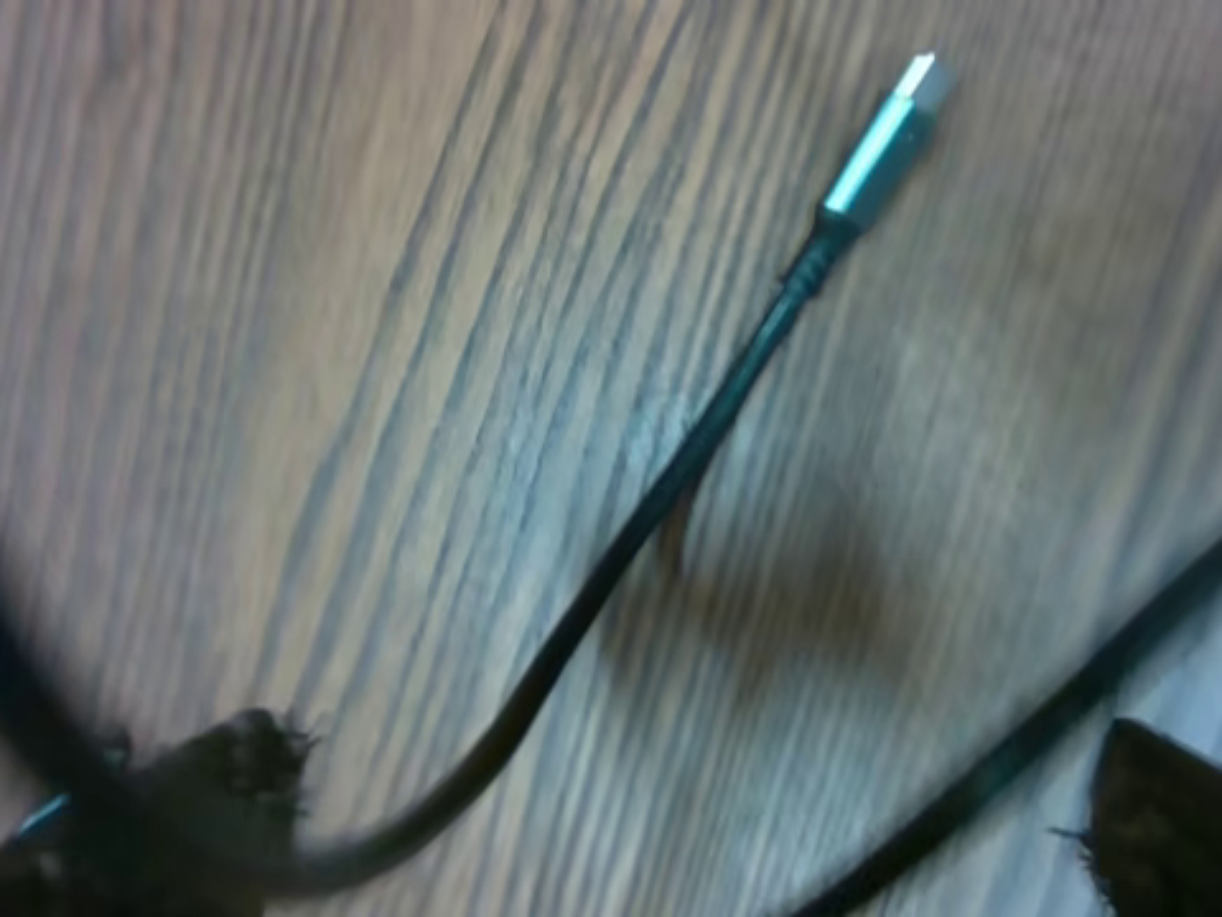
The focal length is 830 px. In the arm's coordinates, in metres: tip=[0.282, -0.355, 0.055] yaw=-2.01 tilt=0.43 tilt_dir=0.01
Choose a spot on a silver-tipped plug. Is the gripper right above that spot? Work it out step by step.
Silver-tipped plug: pixel (897, 138)
Where the gripper would land: (770, 630)
Offset right in the picture ≈ 0.022 m
Offset up in the picture ≈ 0.088 m
Picture right, in the arm's axes = (cos(yaw), sin(yaw)) = (cos(-2.01), sin(-2.01)) = (-0.425, -0.905)
Picture up, in the arm's axes = (-sin(yaw), cos(yaw)) = (0.905, -0.425)
Move = offset right × picture right + offset up × picture up = 0.022 × (-0.425, -0.905) + 0.088 × (0.905, -0.425) = (0.070, -0.057) m
New position = tip + move = (0.282, -0.355) + (0.070, -0.057) = (0.352, -0.412) m
Distance to move = √(0.070² + (-0.057)²) = 0.090 m
Lined up (within 0.02 m)? 0.090 ≥ 0.02, so no
